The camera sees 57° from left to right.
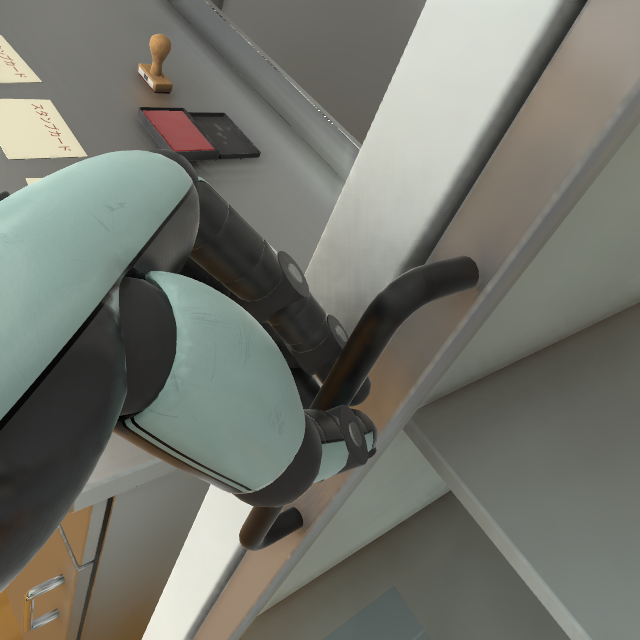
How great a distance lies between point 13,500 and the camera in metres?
0.06

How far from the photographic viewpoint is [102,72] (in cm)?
87.4

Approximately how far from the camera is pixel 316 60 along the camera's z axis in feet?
5.89

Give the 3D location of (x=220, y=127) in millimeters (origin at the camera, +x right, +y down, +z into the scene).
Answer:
(-150, -290, 877)

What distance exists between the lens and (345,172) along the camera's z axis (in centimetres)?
89.4

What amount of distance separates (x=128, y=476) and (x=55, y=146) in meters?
0.45

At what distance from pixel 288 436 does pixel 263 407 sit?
1.2cm

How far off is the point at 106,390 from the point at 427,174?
115 mm

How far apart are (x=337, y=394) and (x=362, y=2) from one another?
1707mm

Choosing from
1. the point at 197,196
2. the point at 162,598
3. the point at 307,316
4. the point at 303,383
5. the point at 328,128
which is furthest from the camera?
the point at 328,128

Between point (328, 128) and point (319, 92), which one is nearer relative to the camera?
point (328, 128)

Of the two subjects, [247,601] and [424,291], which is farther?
[247,601]

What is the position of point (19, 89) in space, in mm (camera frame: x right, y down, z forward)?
(-395, -303, 765)

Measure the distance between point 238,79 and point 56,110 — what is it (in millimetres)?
366

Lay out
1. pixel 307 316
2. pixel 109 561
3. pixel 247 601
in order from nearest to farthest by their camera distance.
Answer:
pixel 307 316 < pixel 247 601 < pixel 109 561

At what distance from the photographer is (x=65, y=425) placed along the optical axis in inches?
2.67

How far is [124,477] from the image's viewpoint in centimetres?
45.4

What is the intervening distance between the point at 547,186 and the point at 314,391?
0.306ft

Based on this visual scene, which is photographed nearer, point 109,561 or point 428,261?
point 428,261

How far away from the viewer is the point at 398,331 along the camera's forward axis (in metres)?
0.19

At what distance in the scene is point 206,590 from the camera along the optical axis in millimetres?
348

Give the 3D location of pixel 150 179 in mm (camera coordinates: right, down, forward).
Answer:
(-32, -27, 111)

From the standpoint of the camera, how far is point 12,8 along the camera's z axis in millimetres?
915
